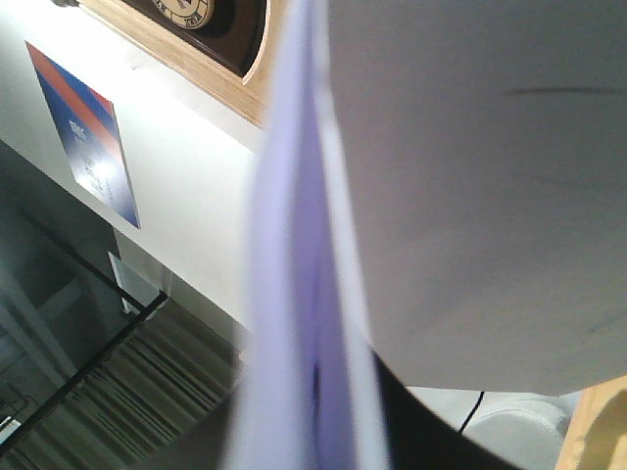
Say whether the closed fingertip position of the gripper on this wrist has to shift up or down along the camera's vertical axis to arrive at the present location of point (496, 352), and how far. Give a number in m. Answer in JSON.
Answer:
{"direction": "down", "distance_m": 0.068}

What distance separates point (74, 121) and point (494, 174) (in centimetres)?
138.9

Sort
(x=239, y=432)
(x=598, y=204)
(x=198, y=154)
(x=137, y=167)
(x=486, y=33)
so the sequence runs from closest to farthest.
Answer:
(x=239, y=432), (x=486, y=33), (x=598, y=204), (x=198, y=154), (x=137, y=167)

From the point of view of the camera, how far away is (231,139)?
0.99 m

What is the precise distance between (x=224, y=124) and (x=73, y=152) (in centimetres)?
77.3

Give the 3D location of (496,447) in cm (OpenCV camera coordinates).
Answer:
(37.0, 47.0, 100.6)

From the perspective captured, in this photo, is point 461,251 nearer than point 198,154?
Yes

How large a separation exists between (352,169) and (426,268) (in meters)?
0.07

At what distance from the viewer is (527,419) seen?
3.049ft

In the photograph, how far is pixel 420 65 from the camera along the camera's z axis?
0.20m

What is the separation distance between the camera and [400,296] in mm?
297

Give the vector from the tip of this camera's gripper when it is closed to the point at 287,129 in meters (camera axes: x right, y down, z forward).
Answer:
(-0.011, -0.067, 0.083)

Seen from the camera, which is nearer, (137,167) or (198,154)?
(198,154)

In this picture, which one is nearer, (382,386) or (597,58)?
(382,386)

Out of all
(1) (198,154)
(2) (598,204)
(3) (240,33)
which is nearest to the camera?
(2) (598,204)

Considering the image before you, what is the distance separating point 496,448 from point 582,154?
0.96 m

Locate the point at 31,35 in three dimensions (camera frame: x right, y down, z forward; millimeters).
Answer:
(-694, -448, 1212)

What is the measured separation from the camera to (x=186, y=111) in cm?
102.7

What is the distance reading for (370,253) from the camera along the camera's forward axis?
0.923ft

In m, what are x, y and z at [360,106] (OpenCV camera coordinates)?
(0.020, -0.048, 0.210)

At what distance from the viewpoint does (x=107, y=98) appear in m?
1.19

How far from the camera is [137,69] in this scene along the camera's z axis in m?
1.05

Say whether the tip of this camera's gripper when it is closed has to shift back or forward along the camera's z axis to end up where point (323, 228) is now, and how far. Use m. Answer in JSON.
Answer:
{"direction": "forward", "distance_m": 0.060}

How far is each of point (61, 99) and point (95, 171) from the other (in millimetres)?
264

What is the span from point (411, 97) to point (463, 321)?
18.0 cm

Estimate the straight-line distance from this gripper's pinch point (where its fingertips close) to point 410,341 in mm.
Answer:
242

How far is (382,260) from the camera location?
281mm
